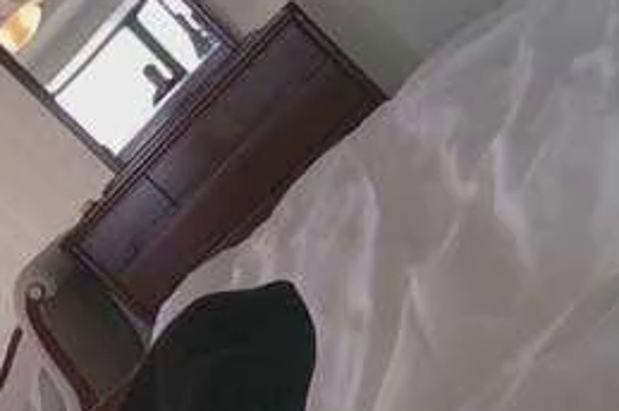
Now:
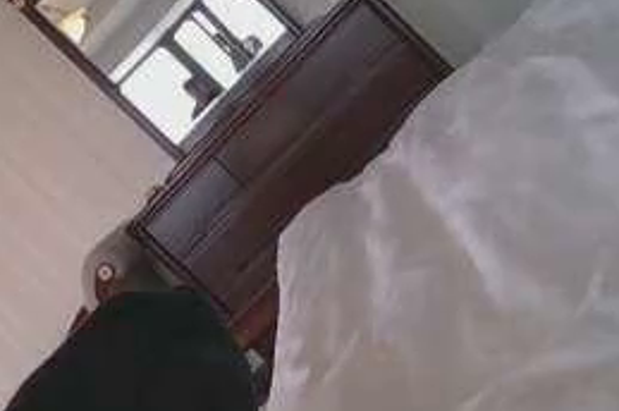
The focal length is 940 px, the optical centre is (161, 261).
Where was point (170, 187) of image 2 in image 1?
[105, 202]
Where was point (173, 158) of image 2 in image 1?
[110, 171]
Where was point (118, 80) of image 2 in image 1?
[55, 90]
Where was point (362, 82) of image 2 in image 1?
[289, 103]
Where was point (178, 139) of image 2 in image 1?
[116, 151]
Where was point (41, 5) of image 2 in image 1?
out of view
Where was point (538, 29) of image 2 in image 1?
[389, 134]
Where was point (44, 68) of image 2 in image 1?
out of view
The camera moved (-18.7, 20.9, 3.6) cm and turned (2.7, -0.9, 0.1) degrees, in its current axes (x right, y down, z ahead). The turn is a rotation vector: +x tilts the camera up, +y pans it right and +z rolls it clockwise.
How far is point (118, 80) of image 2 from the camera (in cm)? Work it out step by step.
In image 1: (55, 90)
Lens distortion: small
Without the rotation = (55, 90) rotated by (-2.7, 0.9, -0.1) degrees = (70, 136)
Parallax in y = 136 - 80 = 56 px
Pixels from centre = 136 - 261 = -125 px
Depth = (focal length * move down - pixels from centre * move ahead) / parallax = (940 * 20.9 - (-125) * 3.6) / 56 = (19646 - (-450)) / 56 = 20096 / 56 = 358.9 cm
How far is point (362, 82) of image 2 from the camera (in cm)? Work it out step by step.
In image 1: (289, 103)
Lens distortion: small
Without the rotation = (289, 103) rotated by (-2.7, 0.9, -0.1) degrees = (303, 148)
Parallax in y = 148 - 82 = 66 px
Pixels from centre = 148 - 261 = -113 px
Depth = (focal length * move down - pixels from centre * move ahead) / parallax = (940 * 20.9 - (-113) * 3.6) / 66 = (19646 - (-406.8)) / 66 = 20052.8 / 66 = 303.8 cm
